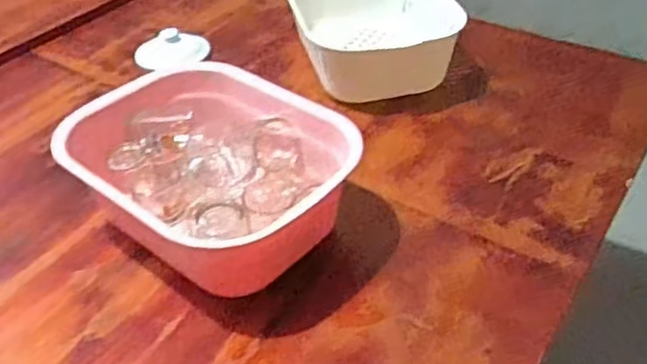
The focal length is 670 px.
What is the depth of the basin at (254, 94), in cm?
72.3
